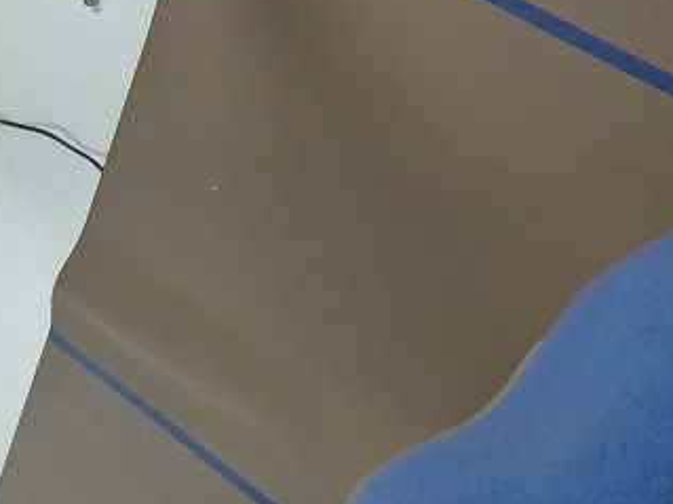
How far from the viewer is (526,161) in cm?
56.9

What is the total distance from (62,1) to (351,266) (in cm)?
40.1

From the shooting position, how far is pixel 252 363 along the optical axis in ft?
2.305

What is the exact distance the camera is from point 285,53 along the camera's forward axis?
63.8cm

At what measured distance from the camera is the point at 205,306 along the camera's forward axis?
2.341ft

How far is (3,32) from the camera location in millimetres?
904

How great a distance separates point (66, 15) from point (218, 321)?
0.334 metres

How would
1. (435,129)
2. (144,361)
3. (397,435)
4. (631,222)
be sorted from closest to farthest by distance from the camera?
(631,222), (435,129), (397,435), (144,361)

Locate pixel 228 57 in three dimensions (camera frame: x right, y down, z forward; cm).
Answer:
(-7.2, -13.1, 66.1)

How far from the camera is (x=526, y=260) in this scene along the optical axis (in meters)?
0.581

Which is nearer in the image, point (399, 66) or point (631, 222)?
point (631, 222)

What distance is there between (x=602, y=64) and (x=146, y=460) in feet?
1.522

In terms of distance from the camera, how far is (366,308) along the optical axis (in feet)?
2.118

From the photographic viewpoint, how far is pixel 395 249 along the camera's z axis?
0.625 meters

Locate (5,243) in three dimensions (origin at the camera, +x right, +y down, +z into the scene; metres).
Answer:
(-0.317, -0.008, 0.956)

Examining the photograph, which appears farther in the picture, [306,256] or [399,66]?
[306,256]

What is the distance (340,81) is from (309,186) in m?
0.074

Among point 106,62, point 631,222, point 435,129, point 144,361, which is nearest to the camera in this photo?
point 631,222

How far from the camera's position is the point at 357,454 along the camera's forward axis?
2.203 ft

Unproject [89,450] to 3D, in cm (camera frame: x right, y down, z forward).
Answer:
(-19.8, 16.0, 80.3)

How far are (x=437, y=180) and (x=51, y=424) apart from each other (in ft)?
1.352

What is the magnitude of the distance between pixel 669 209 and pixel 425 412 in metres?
0.209
